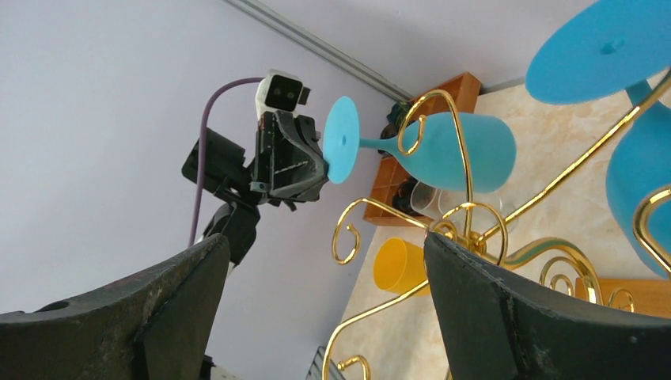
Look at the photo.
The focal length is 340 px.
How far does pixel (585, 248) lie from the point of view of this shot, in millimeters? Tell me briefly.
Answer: Maybe 439 millimeters.
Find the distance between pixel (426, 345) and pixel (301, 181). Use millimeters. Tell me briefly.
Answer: Estimated: 434 millimeters.
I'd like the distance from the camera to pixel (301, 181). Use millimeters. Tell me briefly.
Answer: Depth: 348 millimeters.
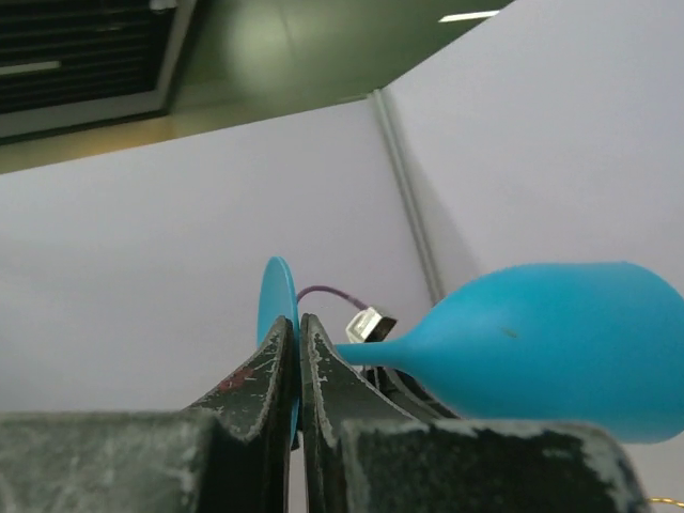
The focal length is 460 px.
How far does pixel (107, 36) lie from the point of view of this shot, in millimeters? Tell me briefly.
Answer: Maybe 2506 millimeters.
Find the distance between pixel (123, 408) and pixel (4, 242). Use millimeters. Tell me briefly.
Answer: Estimated: 362 millimeters.
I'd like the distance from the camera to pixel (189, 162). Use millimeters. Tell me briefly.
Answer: Depth: 899 millimeters.
